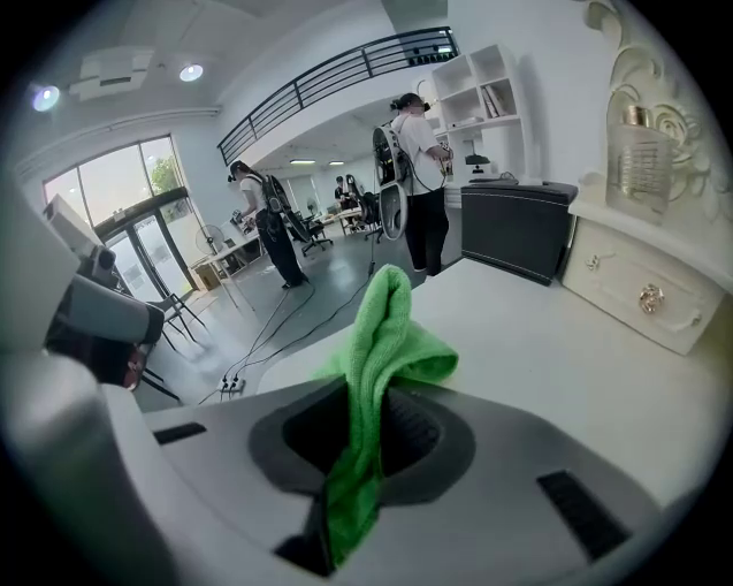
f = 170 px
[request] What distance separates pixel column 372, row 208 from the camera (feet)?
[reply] around 9.2 ft
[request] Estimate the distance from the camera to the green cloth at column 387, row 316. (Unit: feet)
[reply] around 0.3 ft
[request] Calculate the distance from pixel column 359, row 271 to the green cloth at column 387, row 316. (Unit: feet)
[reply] around 6.5 ft
